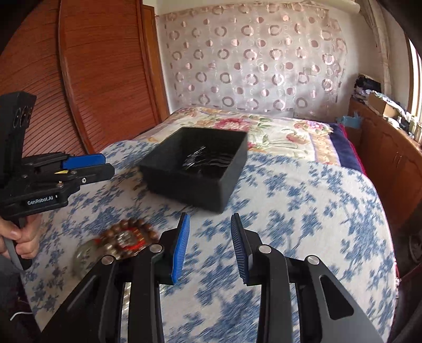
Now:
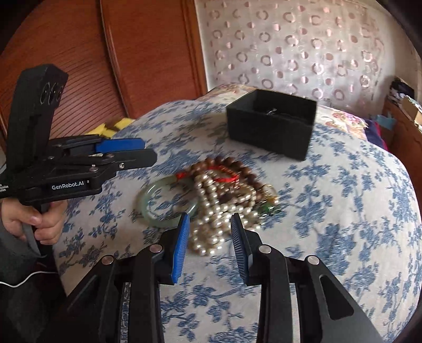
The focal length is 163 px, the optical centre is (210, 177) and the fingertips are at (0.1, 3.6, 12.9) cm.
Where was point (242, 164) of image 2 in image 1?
[151, 225]
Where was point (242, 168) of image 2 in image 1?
[150, 231]
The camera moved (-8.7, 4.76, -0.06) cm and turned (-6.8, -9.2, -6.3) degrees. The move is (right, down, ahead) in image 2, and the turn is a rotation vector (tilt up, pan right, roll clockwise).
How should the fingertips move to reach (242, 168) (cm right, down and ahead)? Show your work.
In image 1: (150, 231)
Lens distortion: too large to triangulate
Depth ≈ 19.3 cm
Right of the camera = (x - centre x) · depth / focal length = (242 - 210) · 19.3 / 163 = 3.8 cm
Down from the camera = (y - centre y) · depth / focal length = (168 - 177) · 19.3 / 163 = -1.1 cm
Offset = (right, down, depth) - fingertips = (3.8, -1.1, 19.3) - (0.1, 3.6, 12.9) = (3.7, -4.7, 6.4) cm
Would closing now pinch that exact spot? no
